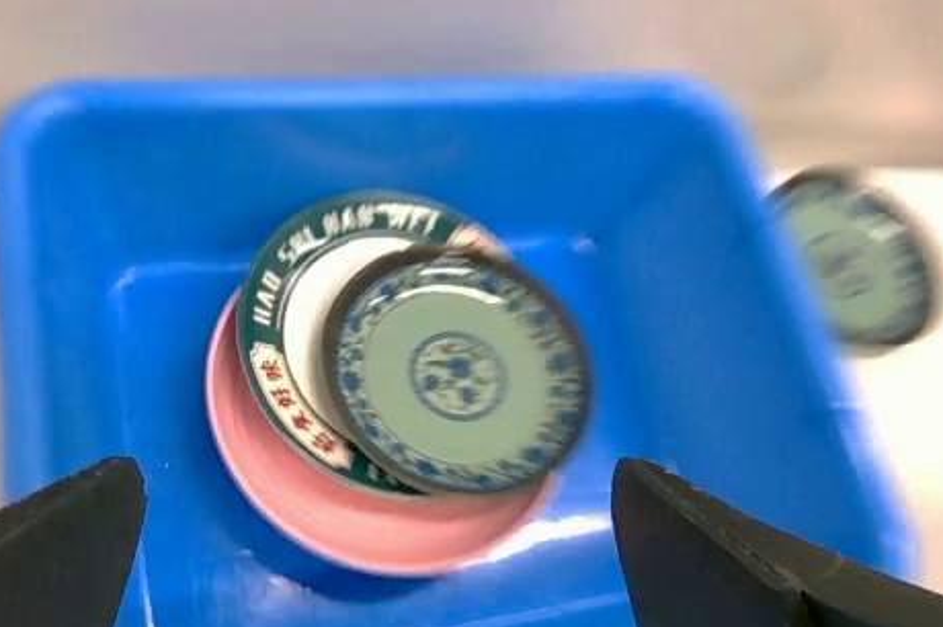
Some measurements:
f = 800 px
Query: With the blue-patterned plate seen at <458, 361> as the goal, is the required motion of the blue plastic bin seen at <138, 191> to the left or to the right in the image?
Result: right
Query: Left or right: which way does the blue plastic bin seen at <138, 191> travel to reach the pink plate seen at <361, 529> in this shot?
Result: right
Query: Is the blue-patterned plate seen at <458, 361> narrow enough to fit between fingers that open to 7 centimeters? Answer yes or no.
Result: no
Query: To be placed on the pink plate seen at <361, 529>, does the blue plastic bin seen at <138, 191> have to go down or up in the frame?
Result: down
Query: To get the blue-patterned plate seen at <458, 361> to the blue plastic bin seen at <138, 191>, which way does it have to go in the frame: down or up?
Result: up
